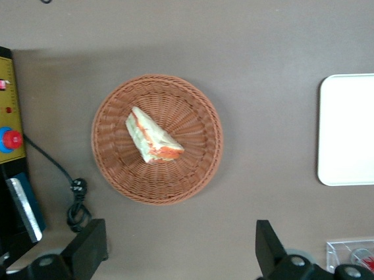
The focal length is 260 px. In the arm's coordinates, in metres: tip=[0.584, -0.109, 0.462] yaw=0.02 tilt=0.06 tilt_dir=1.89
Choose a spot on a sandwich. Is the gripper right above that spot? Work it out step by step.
Sandwich: at (153, 137)
Spot straight below the gripper: (198, 143)
Offset right in the image ≈ -0.093 m
Offset up in the image ≈ 0.022 m
Image right, in the arm's axes = (cos(yaw), sin(yaw)) = (cos(0.02), sin(0.02)) = (1.000, 0.020)
Image up, in the arm's axes = (-sin(yaw), cos(yaw)) = (-0.020, 1.000)
Move = offset right × image right + offset up × image up = -0.093 × (1.000, 0.020) + 0.022 × (-0.020, 1.000) = (-0.093, 0.020) m
Goal = tip + move = (0.584, -0.109) + (-0.093, 0.020) = (0.491, -0.089) m
Length of the move = √((-0.093)² + 0.020²) = 0.095 m
Lined up (within 0.02 m)? 0.095 ≥ 0.02, so no
